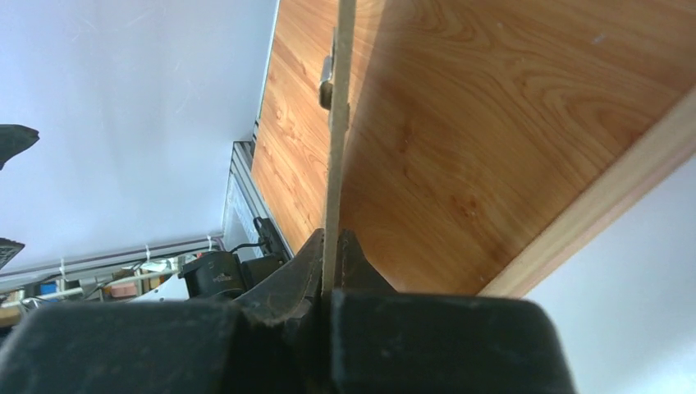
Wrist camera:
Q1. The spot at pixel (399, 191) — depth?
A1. 33.9 centimeters from the camera.

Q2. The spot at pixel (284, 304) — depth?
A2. 7.2 centimeters from the camera.

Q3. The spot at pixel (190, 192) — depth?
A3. 78.0 centimeters from the camera.

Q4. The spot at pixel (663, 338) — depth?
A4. 18.3 centimeters from the camera.

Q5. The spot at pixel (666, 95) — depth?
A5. 17.2 centimeters from the camera.

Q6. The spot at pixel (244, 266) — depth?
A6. 53.7 centimeters from the camera.

